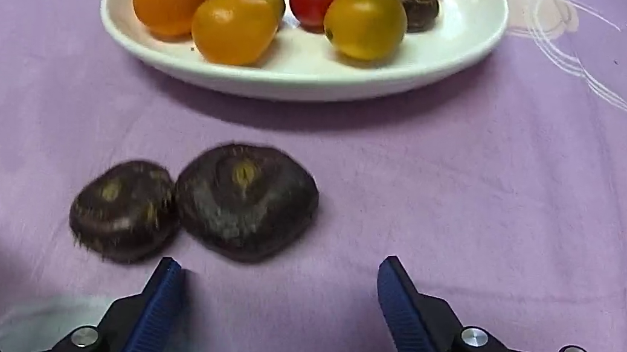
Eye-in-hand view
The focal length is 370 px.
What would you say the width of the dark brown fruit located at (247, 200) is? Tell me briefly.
Around 1.7 inches, I'd say.

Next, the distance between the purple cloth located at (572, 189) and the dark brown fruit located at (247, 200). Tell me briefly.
5.7 inches or so.

